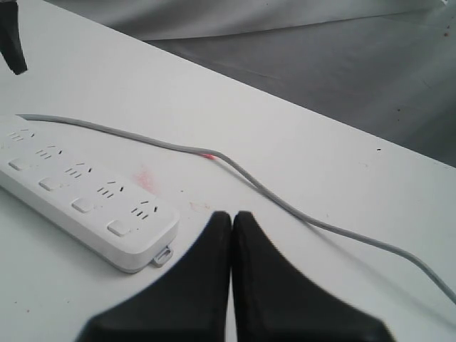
Q1. Which way is the power strip at (x=111, y=215) from the fingertips, left or right, and how far?
a. 10.1 cm left
b. 10.1 cm right
A1. a. 10.1 cm left

Q2. Along the tool's pointing axis, how far past the tip is the power strip at (x=111, y=215)?
a. 10.8 cm
b. 6.9 cm
c. 17.1 cm
d. 27.1 cm
A2. c. 17.1 cm

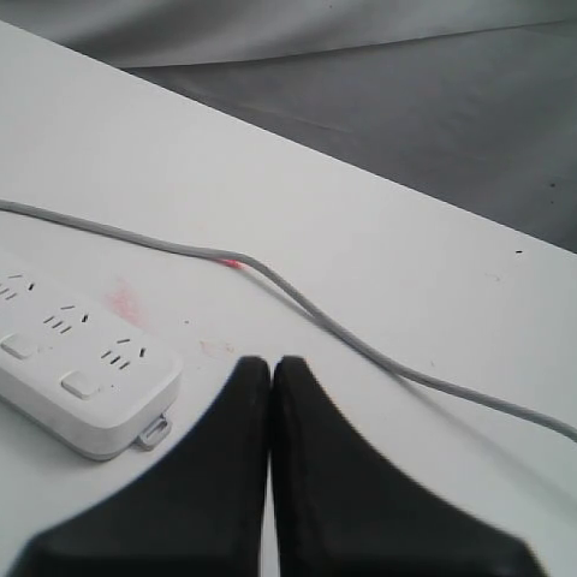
Q3. Which way is the power strip at (x=81, y=372) from the fingertips, left or right, and how far?
a. 9.3 cm right
b. 9.3 cm left
A3. b. 9.3 cm left

Q4. Along the tool's pointing axis, how far past the tip is the power strip at (x=81, y=372)?
a. 16.7 cm
b. 24.7 cm
A4. a. 16.7 cm

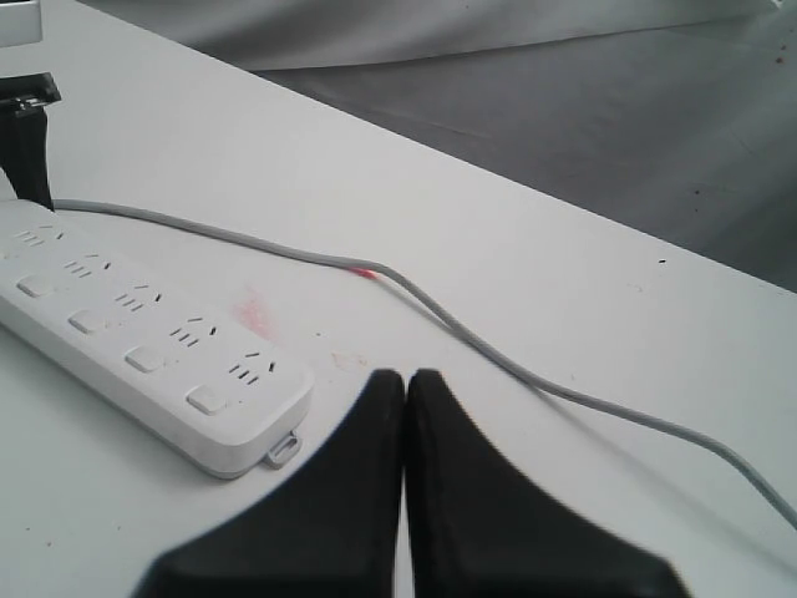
Q5. Which way is the power strip at (x=201, y=380) from the fingertips, left or right, and how far?
a. 9.7 cm left
b. 9.7 cm right
A5. a. 9.7 cm left

Q6. Along the tool's pointing axis, how far past the tip is the power strip at (x=201, y=380)?
a. 16.9 cm
b. 12.0 cm
A6. a. 16.9 cm

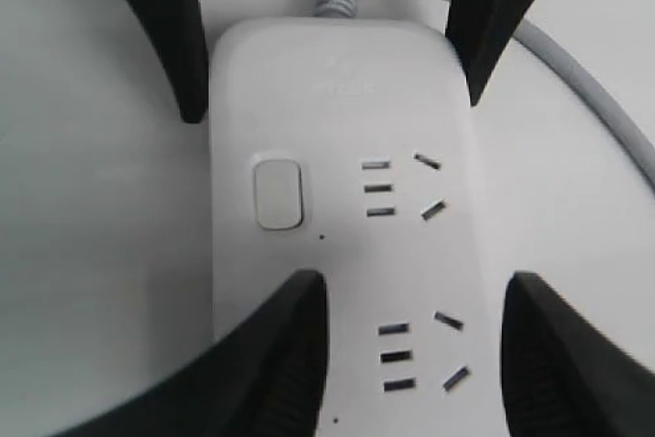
Q7. Which way is the power strip at (x=340, y=130) from the fingertips, left or right, and how far?
A7. 1.9 cm left.

Q8. Along the tool's pointing axis, how far past the tip is the switch at (x=279, y=196)?
a. 8.6 cm
b. 1.4 cm
c. 4.7 cm
d. 2.5 cm
A8. c. 4.7 cm

